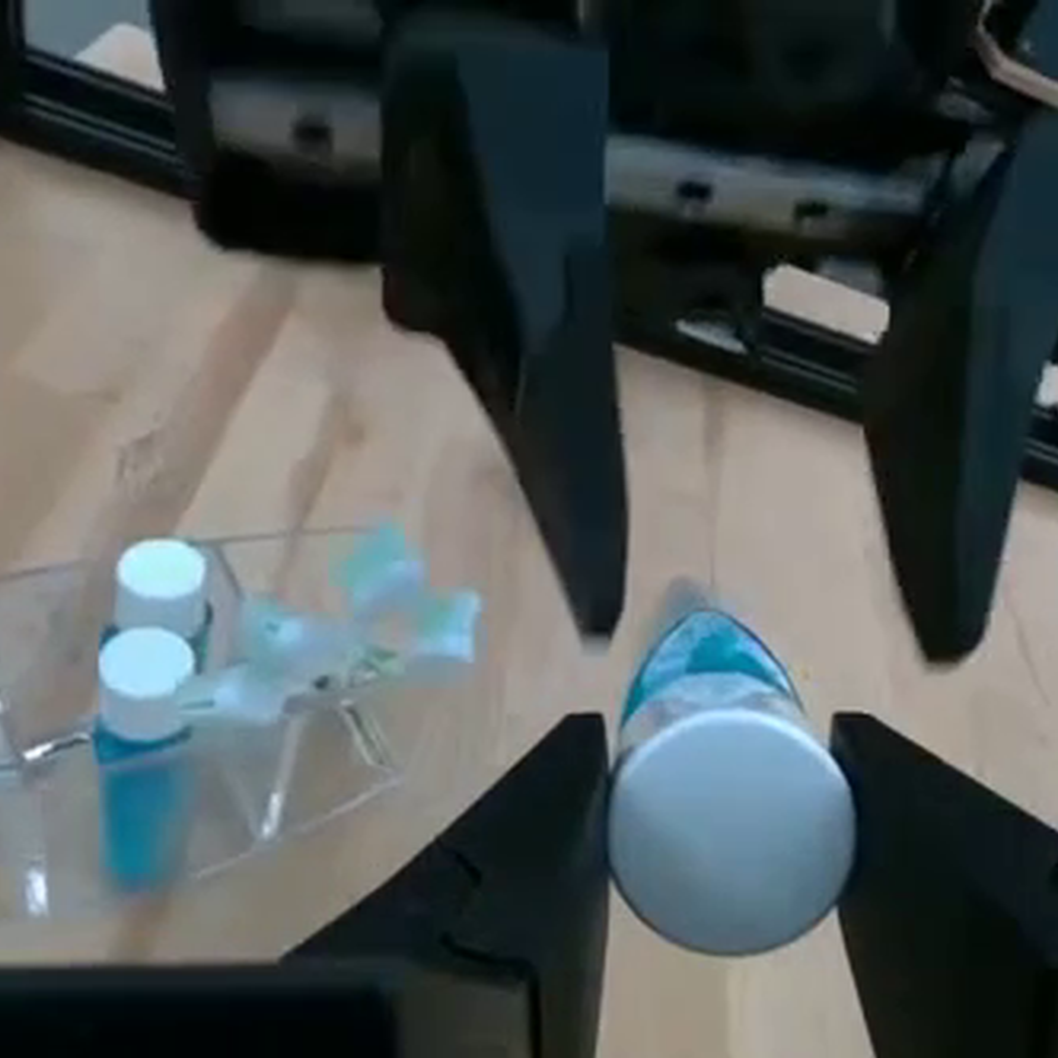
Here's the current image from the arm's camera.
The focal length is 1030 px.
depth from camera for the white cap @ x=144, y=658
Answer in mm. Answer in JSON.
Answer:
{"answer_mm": 255}
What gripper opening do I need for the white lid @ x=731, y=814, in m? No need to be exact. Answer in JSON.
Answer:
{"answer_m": 0.02}
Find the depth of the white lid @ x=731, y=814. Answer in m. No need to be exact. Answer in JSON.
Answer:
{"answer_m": 0.08}
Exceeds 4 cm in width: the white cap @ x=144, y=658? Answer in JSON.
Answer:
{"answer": false}
